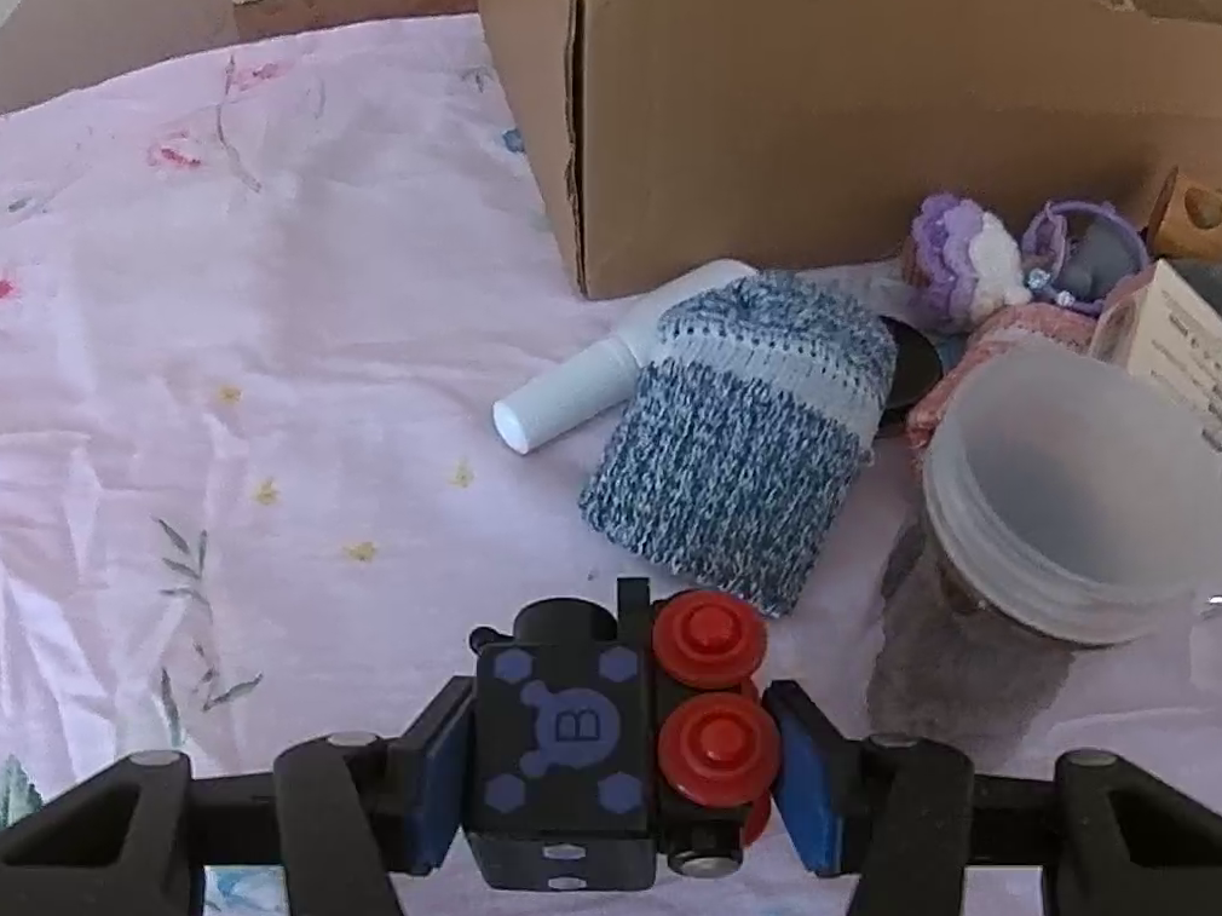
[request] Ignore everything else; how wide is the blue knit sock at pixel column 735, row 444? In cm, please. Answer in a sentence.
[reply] I'd put it at 5.5 cm.
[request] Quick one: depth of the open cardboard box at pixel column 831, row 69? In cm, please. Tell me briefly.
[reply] Close to 22.7 cm.
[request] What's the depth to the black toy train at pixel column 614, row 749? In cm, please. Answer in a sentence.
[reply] It's roughly 12.4 cm from the lens.
